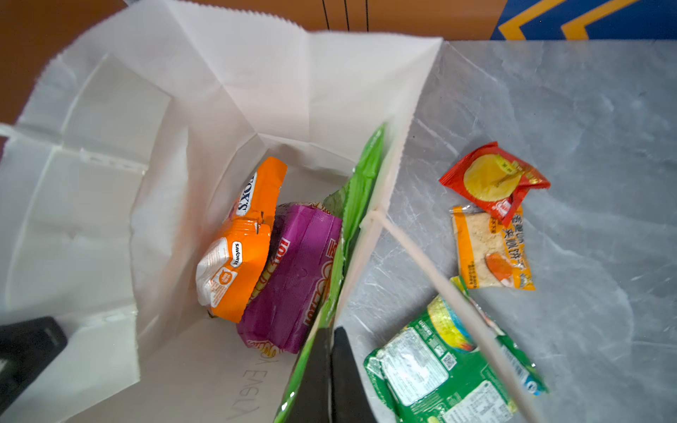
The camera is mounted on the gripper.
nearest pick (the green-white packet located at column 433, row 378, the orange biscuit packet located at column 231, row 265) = orange biscuit packet
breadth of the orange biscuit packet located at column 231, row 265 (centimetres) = 4.0
